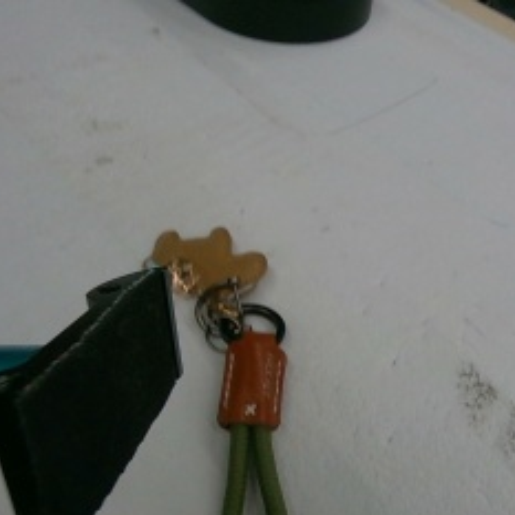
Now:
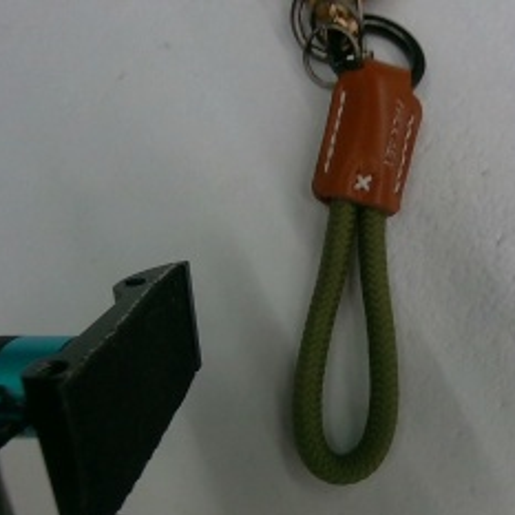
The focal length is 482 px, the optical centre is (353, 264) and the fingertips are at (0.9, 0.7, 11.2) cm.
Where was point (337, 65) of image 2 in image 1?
[227, 338]
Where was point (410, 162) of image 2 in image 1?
[282, 391]
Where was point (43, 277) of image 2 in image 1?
out of view
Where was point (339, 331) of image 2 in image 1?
out of view
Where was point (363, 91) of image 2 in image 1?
[245, 351]
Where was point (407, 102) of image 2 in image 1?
[275, 353]
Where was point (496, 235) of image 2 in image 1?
[352, 429]
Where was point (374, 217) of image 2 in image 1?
[262, 432]
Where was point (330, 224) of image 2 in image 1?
[232, 442]
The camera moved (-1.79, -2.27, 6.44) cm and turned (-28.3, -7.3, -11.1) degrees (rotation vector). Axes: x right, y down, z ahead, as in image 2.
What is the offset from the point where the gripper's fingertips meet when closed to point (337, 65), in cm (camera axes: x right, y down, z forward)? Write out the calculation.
Same point in image 1: (227, 338)
Lens distortion: small
Without the rotation = (227, 338) rotated by (28.3, 7.3, 11.1) degrees = (298, 74)
Parallax in x = 298 - 337 = -39 px
Pixels from centre = 298 - 353 = -55 px
Depth = (focal length * move right - pixels from centre * move ahead) / parallax = (482 * (-1.79) - (-55) * 6.44) / (-39) = (-862.78 - (-354.2)) / (-39) = -508.58 / (-39) = 13.0 cm
Right of the camera = (x - centre x) * depth / focal length = (337 - 353) * 13.0 / 482 = -0.4 cm
Down from the camera = (y - centre y) * depth / focal length = (65 - 264) * 13.0 / 482 = -5.4 cm
From the fingertips = (right, down, depth) - fingertips = (-0.4, -5.4, 13.0) - (0.9, 0.7, 11.2) = (-1.3, -6.1, 1.8) cm
Between the fingers? no
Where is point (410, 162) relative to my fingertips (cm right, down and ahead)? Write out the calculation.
Same point in image 1: (282, 391)
Lens distortion: small
Without the rotation = (282, 391) rotated by (28.3, 7.3, 11.1) degrees = (345, 139)
Parallax in x = 345 - 410 = -65 px
Pixels from centre = 345 - 353 = -8 px
Depth = (focal length * move right - pixels from centre * move ahead) / parallax = (482 * (-1.79) - (-8) * 6.44) / (-65) = (-862.78 - (-51.52)) / (-65) = -811.26 / (-65) = 12.5 cm
Right of the camera = (x - centre x) * depth / focal length = (410 - 353) * 12.5 / 482 = 1.5 cm
Down from the camera = (y - centre y) * depth / focal length = (162 - 264) * 12.5 / 482 = -2.6 cm
From the fingertips = (right, down, depth) - fingertips = (1.5, -2.6, 12.5) - (0.9, 0.7, 11.2) = (0.6, -3.3, 1.3) cm
Between the fingers? no
